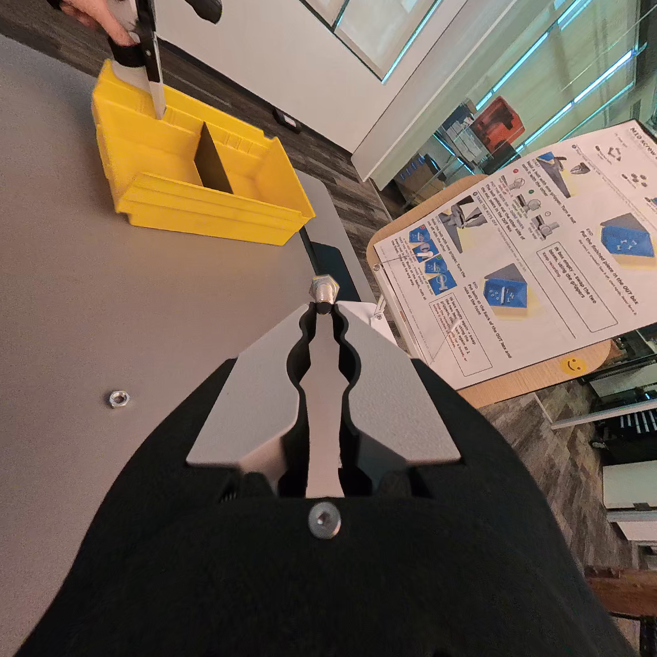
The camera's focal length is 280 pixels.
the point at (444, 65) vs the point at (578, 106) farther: the point at (578, 106)
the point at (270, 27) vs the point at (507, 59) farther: the point at (507, 59)
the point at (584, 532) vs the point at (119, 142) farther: the point at (584, 532)
